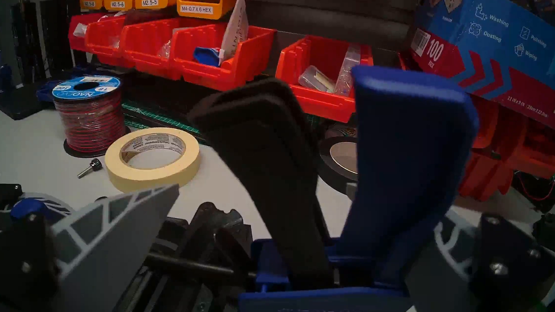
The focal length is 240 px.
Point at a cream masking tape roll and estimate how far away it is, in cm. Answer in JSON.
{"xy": [128, 179], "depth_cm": 24.6}
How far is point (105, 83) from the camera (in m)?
0.319
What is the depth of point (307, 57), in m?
0.350
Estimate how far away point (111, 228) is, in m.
0.065
